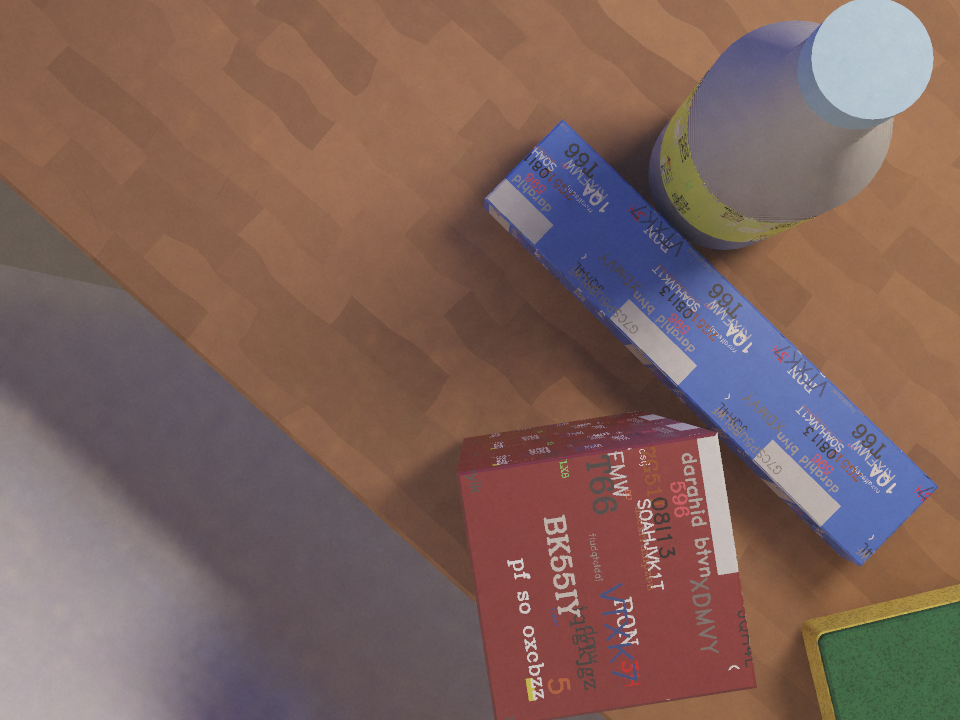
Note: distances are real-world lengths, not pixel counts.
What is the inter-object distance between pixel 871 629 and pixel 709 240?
15.7 centimetres

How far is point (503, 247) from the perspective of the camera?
612 millimetres

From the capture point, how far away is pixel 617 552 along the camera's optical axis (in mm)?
414

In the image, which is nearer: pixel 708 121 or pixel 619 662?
pixel 619 662

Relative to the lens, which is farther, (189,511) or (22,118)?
(189,511)

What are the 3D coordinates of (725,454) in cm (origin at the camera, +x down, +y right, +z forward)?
(3.7, 9.7, 61.2)

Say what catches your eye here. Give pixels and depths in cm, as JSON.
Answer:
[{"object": "bottle", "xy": [788, 123], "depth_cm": 42.4}]

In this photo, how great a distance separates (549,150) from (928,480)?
0.613 ft

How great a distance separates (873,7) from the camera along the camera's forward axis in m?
0.38

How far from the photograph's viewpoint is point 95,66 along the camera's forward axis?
61.3 centimetres

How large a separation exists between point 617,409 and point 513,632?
0.691 feet

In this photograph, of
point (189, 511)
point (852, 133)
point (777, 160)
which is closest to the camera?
point (852, 133)

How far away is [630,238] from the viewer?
0.58 meters

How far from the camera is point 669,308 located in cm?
57.7

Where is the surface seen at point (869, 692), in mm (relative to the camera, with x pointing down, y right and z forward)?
(123, 144, 575)

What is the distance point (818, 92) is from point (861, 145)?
61 mm

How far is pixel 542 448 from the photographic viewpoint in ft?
1.52

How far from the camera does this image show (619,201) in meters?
0.58
